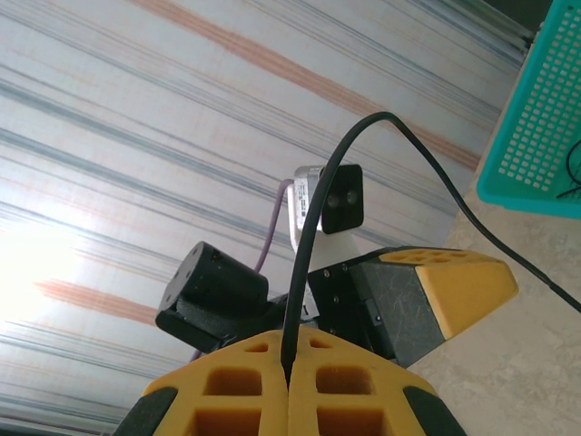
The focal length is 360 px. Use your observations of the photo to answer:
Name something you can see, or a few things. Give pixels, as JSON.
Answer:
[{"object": "black cable", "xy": [313, 209]}]

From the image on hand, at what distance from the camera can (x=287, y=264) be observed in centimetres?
71.4

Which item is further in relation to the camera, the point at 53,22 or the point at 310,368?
the point at 53,22

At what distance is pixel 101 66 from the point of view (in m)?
0.597

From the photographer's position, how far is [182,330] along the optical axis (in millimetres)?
257

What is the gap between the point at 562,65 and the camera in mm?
502

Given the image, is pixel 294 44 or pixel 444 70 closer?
pixel 294 44

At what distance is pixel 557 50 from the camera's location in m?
0.500

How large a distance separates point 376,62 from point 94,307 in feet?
2.305

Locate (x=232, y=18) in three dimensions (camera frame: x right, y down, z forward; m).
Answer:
(-0.097, -0.345, 0.622)

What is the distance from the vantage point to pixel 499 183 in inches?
19.97

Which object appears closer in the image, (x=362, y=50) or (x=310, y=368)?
(x=310, y=368)

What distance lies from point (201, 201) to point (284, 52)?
1.024 feet

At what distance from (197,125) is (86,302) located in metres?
0.381

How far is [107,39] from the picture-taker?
0.593 metres

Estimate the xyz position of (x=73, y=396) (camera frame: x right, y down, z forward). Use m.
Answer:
(-0.410, 0.344, 0.675)

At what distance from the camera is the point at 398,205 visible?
0.743 metres

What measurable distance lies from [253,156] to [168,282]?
286mm
